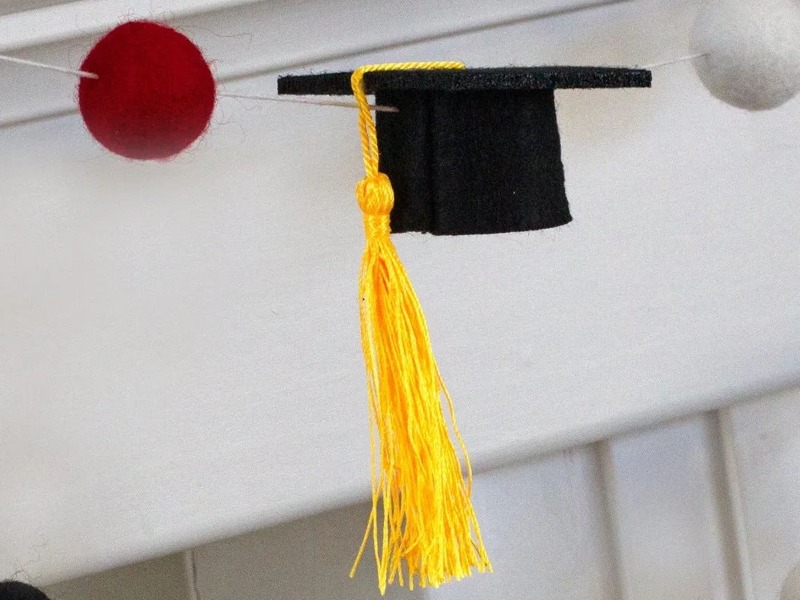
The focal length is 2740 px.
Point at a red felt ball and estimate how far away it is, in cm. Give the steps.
Position in the image: (146, 91)
Edges: (111, 28), (176, 152)
Span in the image = √((176 - 111)² + (152 - 28)²) = 140 px
Actual span ≈ 2.4 cm
Distance = focal length × actual span / span in the image = 2740 × 2.4 / 140 = 47.0 cm
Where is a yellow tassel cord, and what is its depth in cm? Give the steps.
Position in the image: (408, 402)
Edges: (366, 70), (430, 585)
Span in the image = √((430 - 366)² + (585 - 70)²) = 519 px
Actual span ≈ 9.6 cm
Distance = focal length × actual span / span in the image = 2740 × 9.6 / 519 = 50.7 cm
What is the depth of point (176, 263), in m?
0.53
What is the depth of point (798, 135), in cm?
58.8
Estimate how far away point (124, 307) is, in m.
0.53
